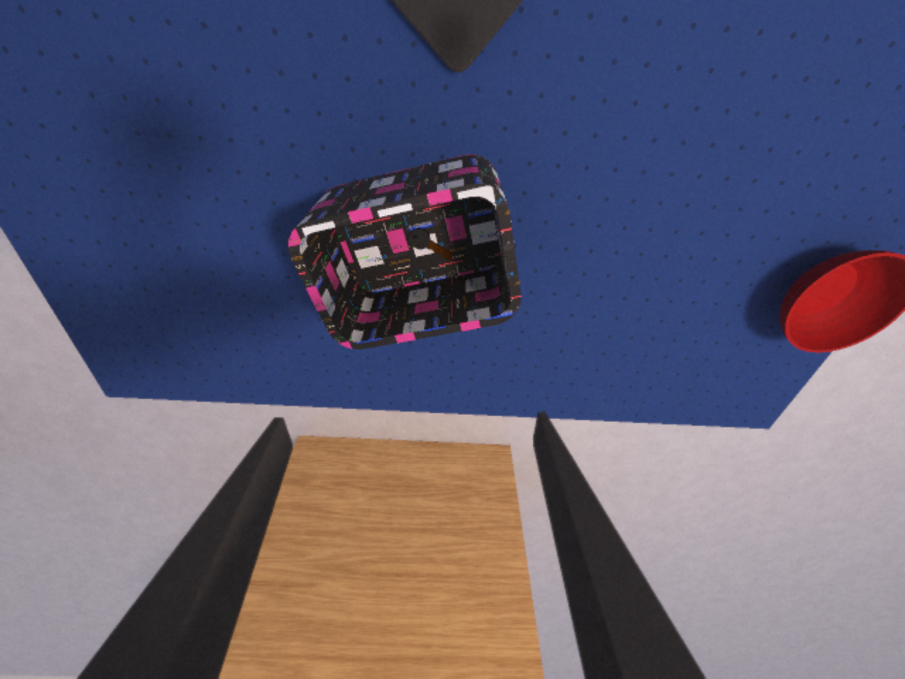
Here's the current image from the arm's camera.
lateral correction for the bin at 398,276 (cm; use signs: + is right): -3
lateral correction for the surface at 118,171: left
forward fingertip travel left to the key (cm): 24
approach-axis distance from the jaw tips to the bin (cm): 24
